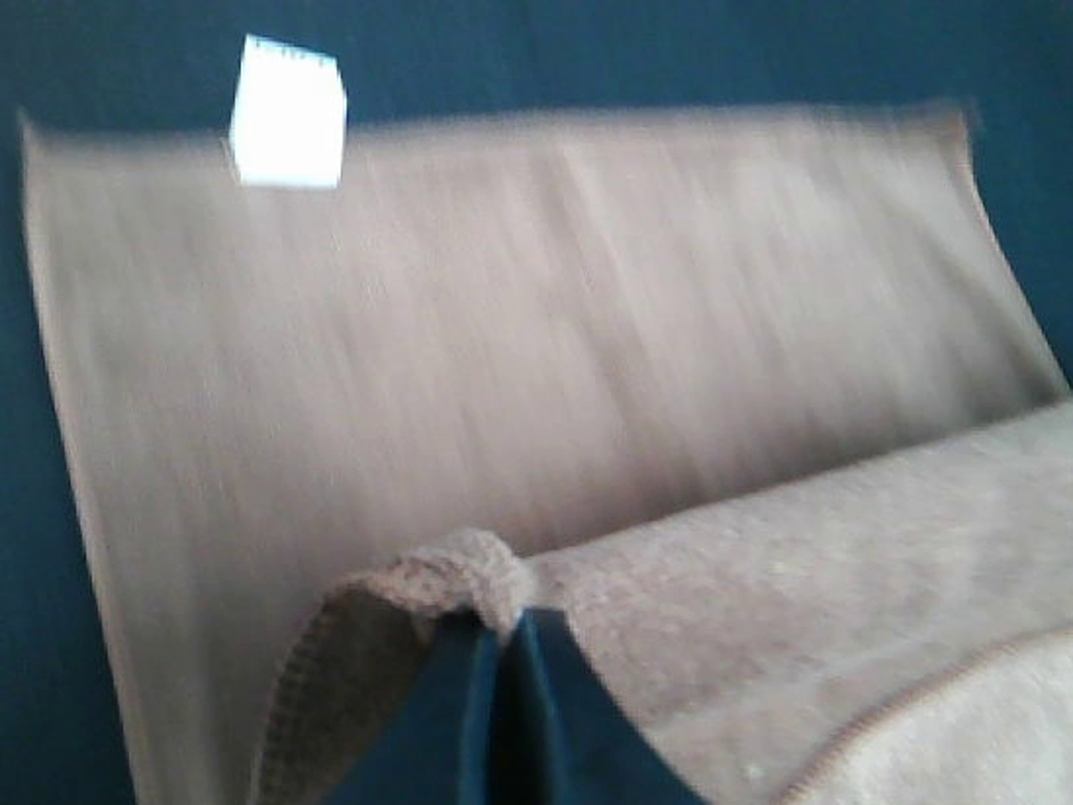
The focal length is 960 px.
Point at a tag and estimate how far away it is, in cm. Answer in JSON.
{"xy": [288, 85], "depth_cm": 28.3}
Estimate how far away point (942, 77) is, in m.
0.392
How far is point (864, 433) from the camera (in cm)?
30.8
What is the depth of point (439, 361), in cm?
26.7
